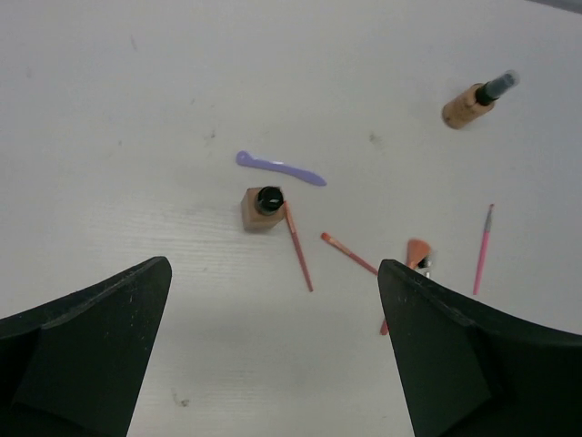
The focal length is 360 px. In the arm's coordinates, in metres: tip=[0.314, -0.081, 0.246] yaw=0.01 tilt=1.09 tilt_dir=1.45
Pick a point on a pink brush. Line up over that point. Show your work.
Pink brush: pixel (489, 214)
Where the gripper would land: (228, 281)
Gap right in the image: about 0.326 m
Gap up in the image: about 0.087 m
Image right, in the arm's axes = (cos(yaw), sin(yaw)) = (cos(0.01), sin(0.01)) = (1.000, 0.010)
Image up, in the arm's axes = (-sin(yaw), cos(yaw)) = (-0.010, 1.000)
Move = gap right * image right + gap up * image up = 0.326 * (1.000, 0.010) + 0.087 * (-0.010, 1.000) = (0.325, 0.090) m
Target = tip + move = (0.314, -0.081) + (0.325, 0.090) = (0.639, 0.009) m
Length of the move = sqrt(0.325^2 + 0.090^2) = 0.337 m
Already lined up (within 0.02 m)? 0.337 >= 0.02, so no
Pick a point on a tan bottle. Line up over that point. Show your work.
Tan bottle: pixel (476, 102)
Where the gripper would land: (228, 281)
Gap right in the image: about 0.273 m
Gap up in the image: about 0.206 m
Image right, in the arm's axes = (cos(yaw), sin(yaw)) = (cos(0.01), sin(0.01)) = (1.000, 0.010)
Image up, in the arm's axes = (-sin(yaw), cos(yaw)) = (-0.010, 1.000)
Move = gap right * image right + gap up * image up = 0.273 * (1.000, 0.010) + 0.206 * (-0.010, 1.000) = (0.271, 0.209) m
Target = tip + move = (0.314, -0.081) + (0.271, 0.209) = (0.585, 0.128) m
Length of the move = sqrt(0.271^2 + 0.209^2) = 0.342 m
Already lined up (within 0.02 m)? 0.342 >= 0.02, so no
